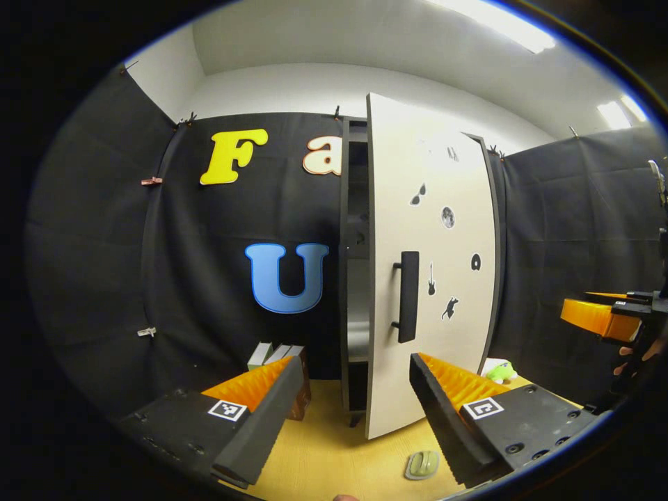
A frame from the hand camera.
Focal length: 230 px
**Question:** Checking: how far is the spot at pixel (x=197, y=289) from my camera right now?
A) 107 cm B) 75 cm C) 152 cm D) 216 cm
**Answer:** B

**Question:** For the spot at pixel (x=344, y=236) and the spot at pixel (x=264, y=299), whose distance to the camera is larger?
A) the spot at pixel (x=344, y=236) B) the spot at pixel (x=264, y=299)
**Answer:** B

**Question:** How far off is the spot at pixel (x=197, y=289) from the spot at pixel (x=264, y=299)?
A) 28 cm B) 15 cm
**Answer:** A

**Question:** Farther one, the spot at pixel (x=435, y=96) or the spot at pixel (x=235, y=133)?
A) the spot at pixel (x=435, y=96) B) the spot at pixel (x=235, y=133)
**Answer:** A

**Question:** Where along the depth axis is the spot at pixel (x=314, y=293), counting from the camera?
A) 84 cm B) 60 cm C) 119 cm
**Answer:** A

